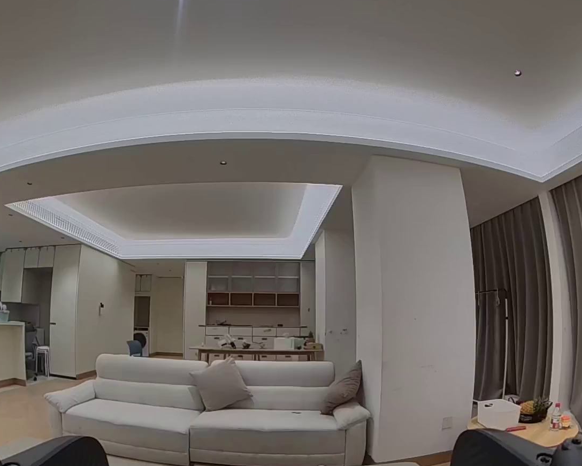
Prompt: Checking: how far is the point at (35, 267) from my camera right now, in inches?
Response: Around 171.8 inches.

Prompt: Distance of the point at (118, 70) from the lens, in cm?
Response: Around 169.2 centimeters.

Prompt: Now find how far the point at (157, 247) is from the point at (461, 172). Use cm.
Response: Around 547.6 centimeters.

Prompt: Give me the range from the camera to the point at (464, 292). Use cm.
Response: Around 205.1 centimeters.

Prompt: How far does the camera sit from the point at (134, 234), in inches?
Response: Around 209.9 inches.

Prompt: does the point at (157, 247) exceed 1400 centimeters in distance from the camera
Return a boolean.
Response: False

